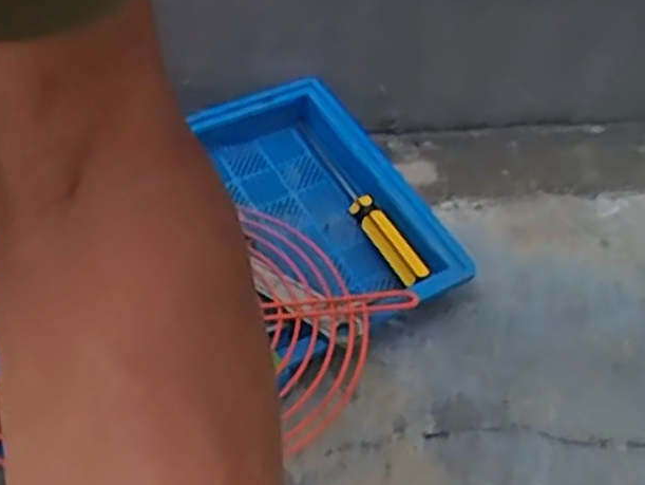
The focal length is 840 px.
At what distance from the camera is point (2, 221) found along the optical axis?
0.799 feet

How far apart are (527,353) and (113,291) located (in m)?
0.304

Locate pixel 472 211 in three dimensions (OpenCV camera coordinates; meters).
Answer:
(0.096, -0.019, 0.545)

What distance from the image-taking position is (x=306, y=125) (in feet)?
1.859

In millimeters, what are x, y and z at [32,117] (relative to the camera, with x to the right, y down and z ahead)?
(-76, -33, 219)

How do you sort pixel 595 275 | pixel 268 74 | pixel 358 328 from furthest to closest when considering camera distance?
pixel 268 74
pixel 595 275
pixel 358 328

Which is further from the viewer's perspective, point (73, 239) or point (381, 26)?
point (381, 26)

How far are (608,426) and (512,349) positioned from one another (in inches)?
2.66

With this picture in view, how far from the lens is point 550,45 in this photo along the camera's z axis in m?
0.552

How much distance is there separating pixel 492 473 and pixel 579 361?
83 mm

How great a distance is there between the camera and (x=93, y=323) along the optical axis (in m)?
0.227

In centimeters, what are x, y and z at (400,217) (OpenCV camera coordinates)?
(4.6, -1.5, 50.4)

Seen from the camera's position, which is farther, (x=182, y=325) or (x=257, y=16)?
(x=257, y=16)

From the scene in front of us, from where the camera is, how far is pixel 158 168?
0.244 meters

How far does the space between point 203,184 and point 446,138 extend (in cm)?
35.5

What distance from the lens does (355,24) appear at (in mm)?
531

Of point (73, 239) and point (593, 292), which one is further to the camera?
point (593, 292)

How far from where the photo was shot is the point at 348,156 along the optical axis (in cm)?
54.0

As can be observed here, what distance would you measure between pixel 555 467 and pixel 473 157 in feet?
0.735

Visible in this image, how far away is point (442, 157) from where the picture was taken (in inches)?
22.68

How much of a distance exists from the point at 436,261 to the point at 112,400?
0.295 meters

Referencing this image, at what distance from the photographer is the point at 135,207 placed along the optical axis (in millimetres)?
237

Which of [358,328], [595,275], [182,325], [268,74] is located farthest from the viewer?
[268,74]
